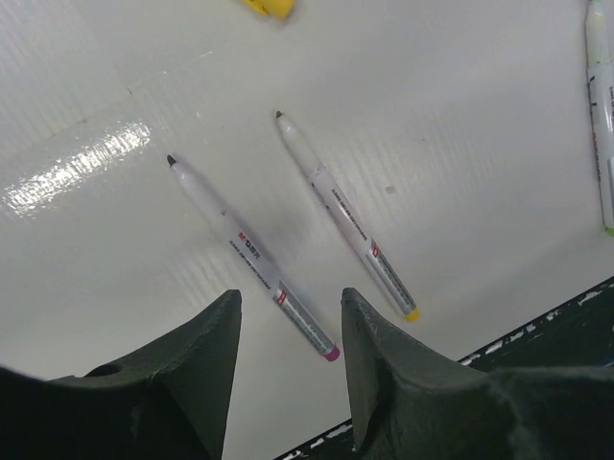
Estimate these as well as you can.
So how far away from us is the spot at pixel column 156, row 299 in this picture?
a) 110 mm b) 178 mm
b
If you measured straight from the spot at pixel column 80, row 177 to the spot at pixel column 156, row 299 with a ruler, what would you get?
a) 64 mm b) 42 mm
a
How far into the scene is the spot at pixel column 80, row 177, counting from the camera?
a) 385 mm b) 153 mm c) 243 mm
b
What's the distance from my viewpoint to the spot at pixel column 65, row 250?
a) 161 mm b) 523 mm c) 942 mm d) 291 mm
a
Between the spot at pixel column 65, row 250 and the spot at pixel column 123, row 388, what's the distance?
a) 64 mm b) 133 mm
b
Which is nearer in depth, the spot at pixel column 123, row 388 or the spot at pixel column 504, row 275?
a) the spot at pixel column 504, row 275 b) the spot at pixel column 123, row 388
b
What is the distance between the camera and the spot at pixel column 33, row 60?
a) 50 mm b) 136 mm c) 83 mm
b
Is the separation between the spot at pixel column 234, row 20 and the camera under 180 mm?
a) Yes b) No
a
